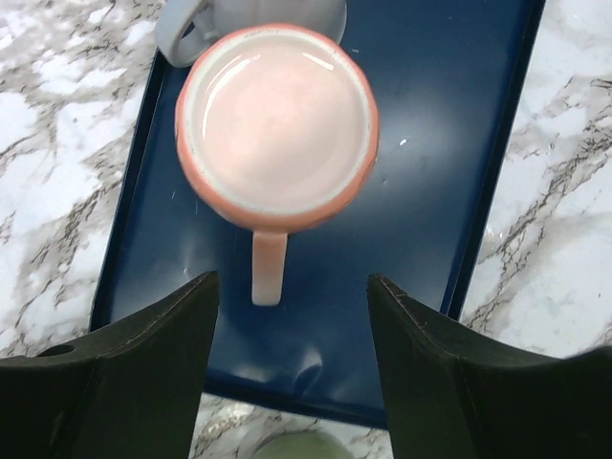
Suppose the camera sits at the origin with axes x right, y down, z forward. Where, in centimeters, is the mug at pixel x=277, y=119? (-1.2, -4.4, 14.2)
